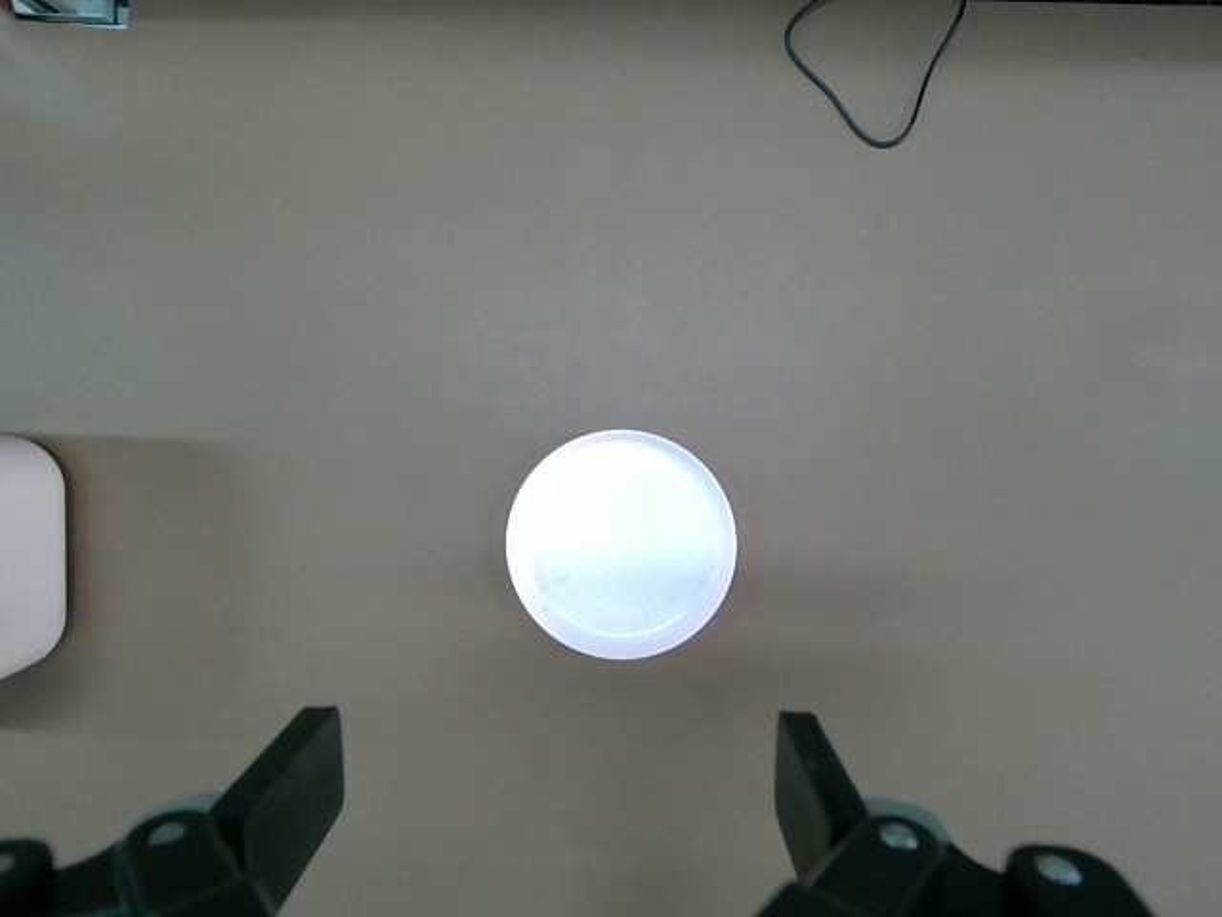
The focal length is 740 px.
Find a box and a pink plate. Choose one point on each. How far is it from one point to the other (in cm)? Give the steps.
Box: pixel (25, 554), depth: about 58.2 cm
Pink plate: pixel (621, 543), depth: about 61.2 cm
Offset across the image: about 47.4 cm
Depth offset = 61.2 - 58.2 = 3.0 cm
Straight-line distance = sqrt(offset across the image^2 + depth offset^2) = sqrt(47.4^2 + 3.0^2) = 47.5 cm
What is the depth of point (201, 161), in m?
0.626
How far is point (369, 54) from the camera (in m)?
0.616
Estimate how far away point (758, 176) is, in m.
0.604
